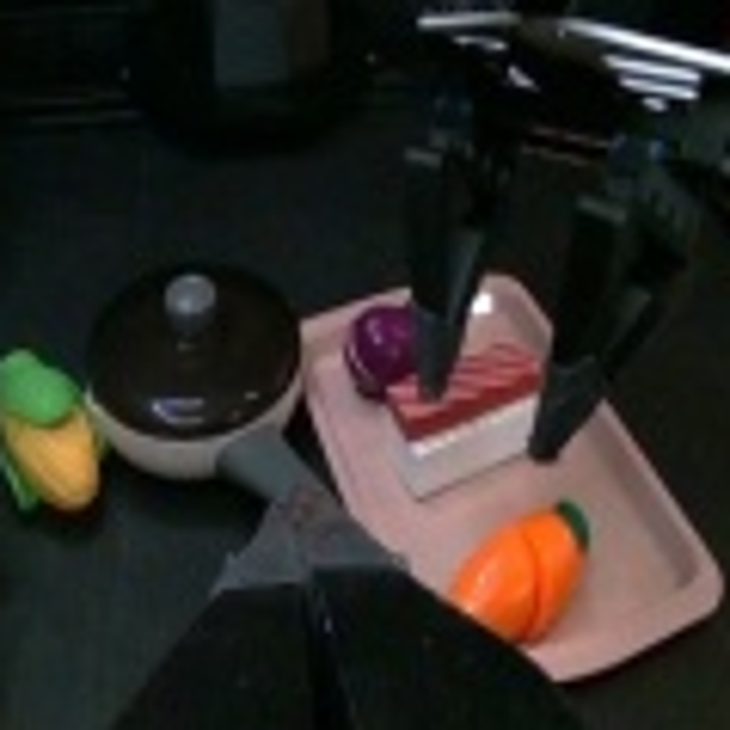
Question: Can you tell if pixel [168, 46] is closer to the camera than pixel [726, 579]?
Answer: no

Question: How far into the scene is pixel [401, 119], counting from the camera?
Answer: Somewhere near 26.4 in.

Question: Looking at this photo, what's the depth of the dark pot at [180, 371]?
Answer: Somewhere near 17.8 in.

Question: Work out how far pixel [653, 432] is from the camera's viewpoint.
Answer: Depth: 19.1 in.

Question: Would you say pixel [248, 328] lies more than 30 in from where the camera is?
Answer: no

